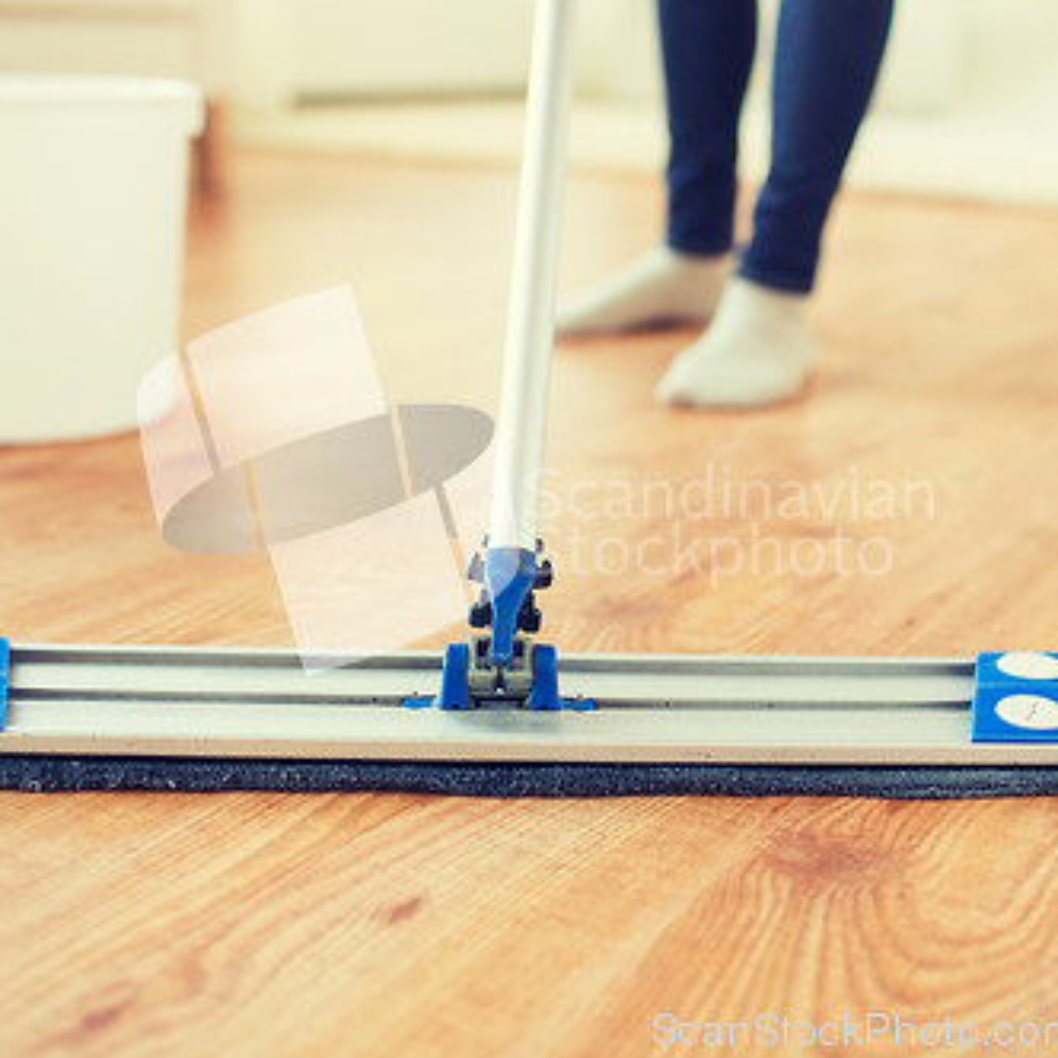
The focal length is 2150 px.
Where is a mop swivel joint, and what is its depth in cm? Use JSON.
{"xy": [505, 638], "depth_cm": 105.8}
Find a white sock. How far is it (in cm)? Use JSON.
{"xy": [648, 294], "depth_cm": 190.1}
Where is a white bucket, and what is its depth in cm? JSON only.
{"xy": [11, 246], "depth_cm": 143.2}
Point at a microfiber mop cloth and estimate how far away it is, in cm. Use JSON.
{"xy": [479, 779], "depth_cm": 106.8}
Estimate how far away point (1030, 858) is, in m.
1.05
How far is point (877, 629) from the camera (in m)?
1.27
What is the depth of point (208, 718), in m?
1.07
